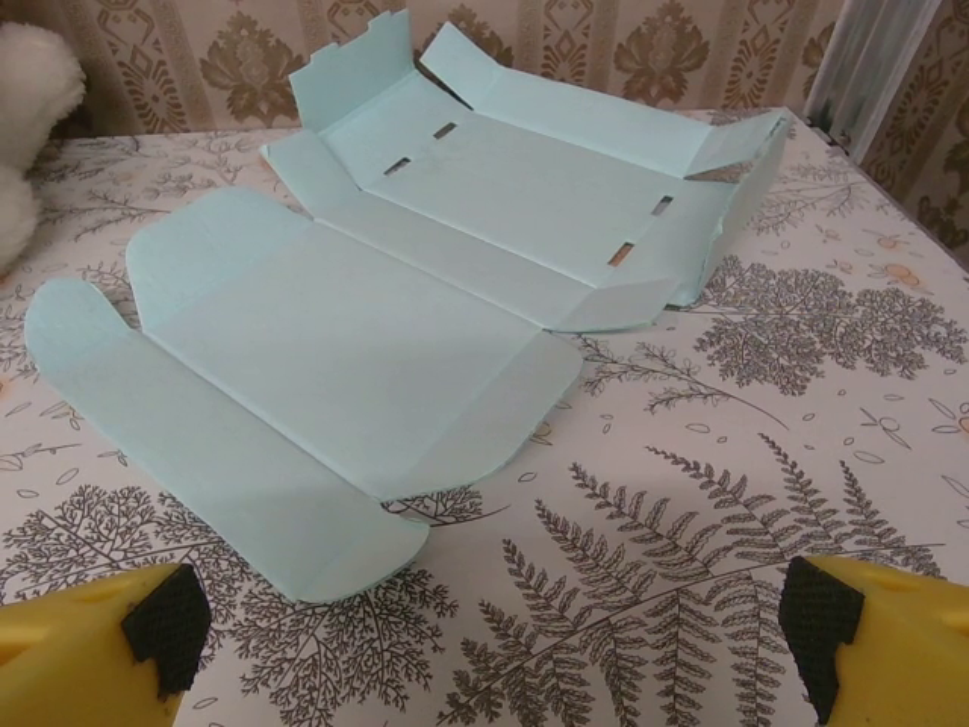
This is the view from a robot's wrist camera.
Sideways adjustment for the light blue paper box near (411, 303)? To line the gripper up with the light blue paper box near (411, 303), it needs to move 35 mm left.
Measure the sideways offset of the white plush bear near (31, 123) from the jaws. Seen from the wrist camera, the white plush bear near (31, 123) is offset from the fingertips by 255 mm left.
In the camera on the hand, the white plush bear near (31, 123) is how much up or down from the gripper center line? In the wrist camera image, the vertical offset of the white plush bear near (31, 123) from the gripper's pointing line is 55 mm up.
